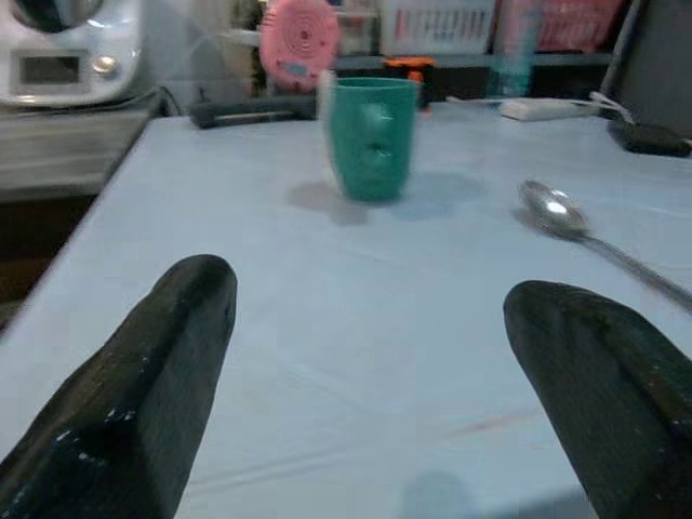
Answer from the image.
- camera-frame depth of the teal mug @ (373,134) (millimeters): 324
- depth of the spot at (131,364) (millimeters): 61
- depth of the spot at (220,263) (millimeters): 95
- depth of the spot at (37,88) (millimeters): 735
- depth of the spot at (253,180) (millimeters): 439
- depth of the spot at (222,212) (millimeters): 365
